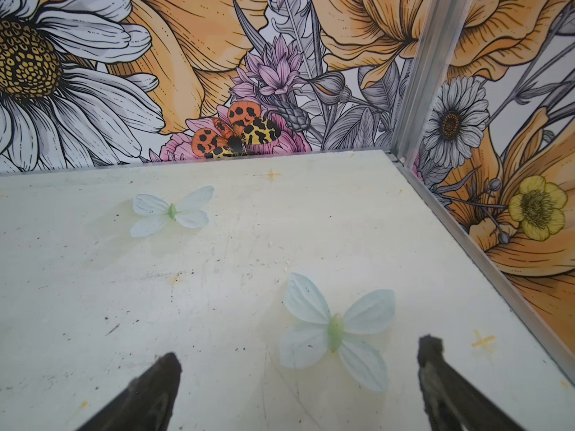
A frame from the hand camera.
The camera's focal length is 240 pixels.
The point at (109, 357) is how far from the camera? Around 19.2 cm
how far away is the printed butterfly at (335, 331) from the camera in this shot Around 20.0 cm
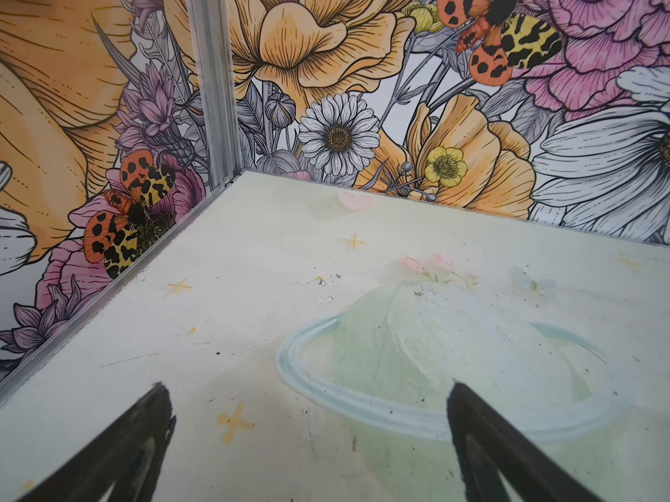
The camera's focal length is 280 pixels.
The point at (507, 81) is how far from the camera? Around 36.6 cm
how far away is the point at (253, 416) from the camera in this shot Around 18.9 cm
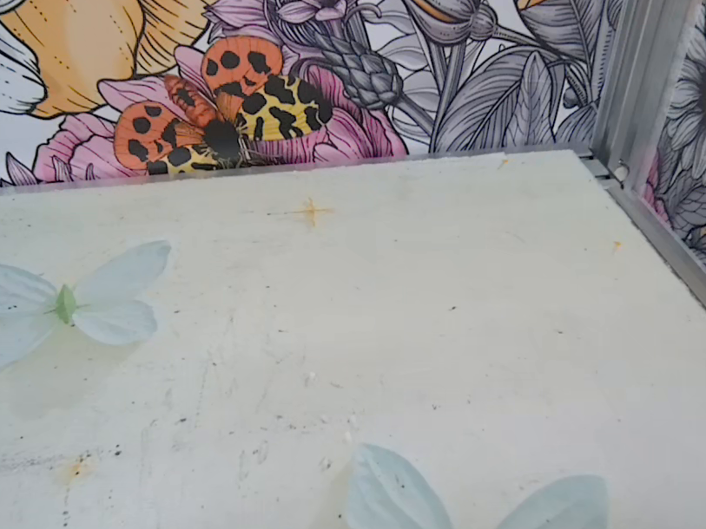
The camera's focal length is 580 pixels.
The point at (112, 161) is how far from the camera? Around 44.9 cm
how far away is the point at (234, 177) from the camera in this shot Around 41.7 cm
